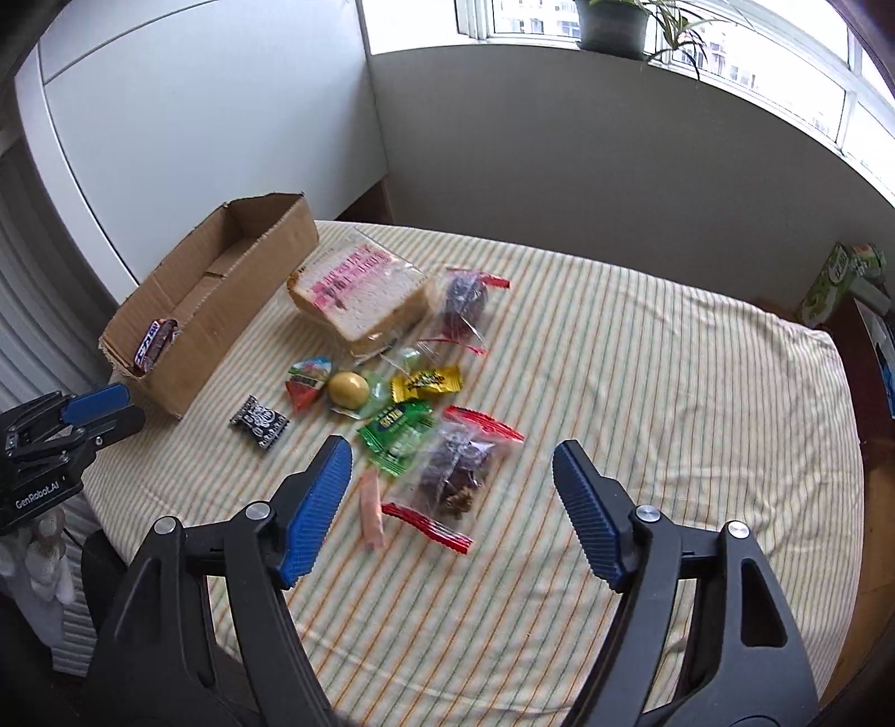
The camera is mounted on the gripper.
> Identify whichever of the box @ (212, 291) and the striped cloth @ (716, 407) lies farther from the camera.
The box.
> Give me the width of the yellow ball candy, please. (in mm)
Approximately 30mm.
